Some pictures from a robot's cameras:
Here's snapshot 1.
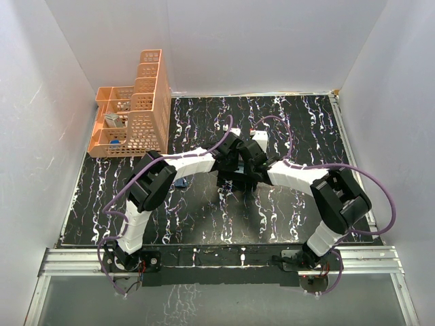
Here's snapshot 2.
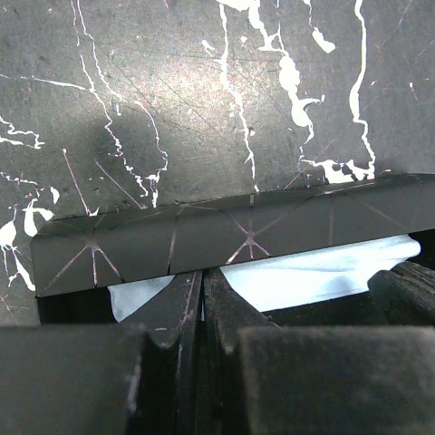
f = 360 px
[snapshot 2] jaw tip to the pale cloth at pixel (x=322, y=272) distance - 2.0 in
